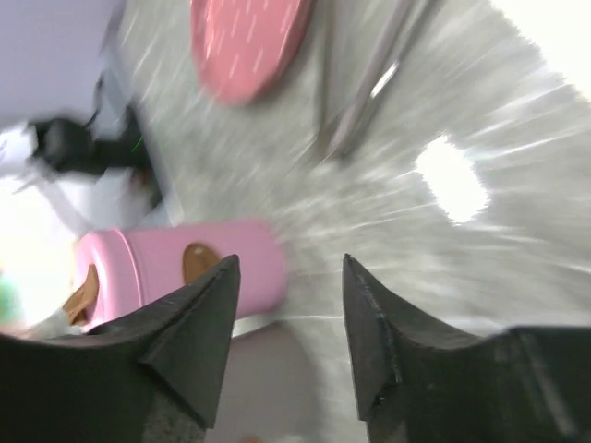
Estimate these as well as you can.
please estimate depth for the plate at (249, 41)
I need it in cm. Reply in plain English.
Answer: The camera sees the plate at (249, 41) at a depth of 36.1 cm.
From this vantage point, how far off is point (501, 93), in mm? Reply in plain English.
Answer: Point (501, 93) sits 207 mm from the camera.
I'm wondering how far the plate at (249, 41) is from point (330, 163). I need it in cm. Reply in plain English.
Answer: The plate at (249, 41) lies at a distance from point (330, 163) of about 16.0 cm.
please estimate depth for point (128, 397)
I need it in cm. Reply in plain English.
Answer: Point (128, 397) lies at roughly 5.9 cm from the camera.
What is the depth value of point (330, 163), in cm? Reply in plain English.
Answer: Point (330, 163) sits 30.9 cm from the camera.
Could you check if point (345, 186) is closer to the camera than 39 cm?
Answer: Yes
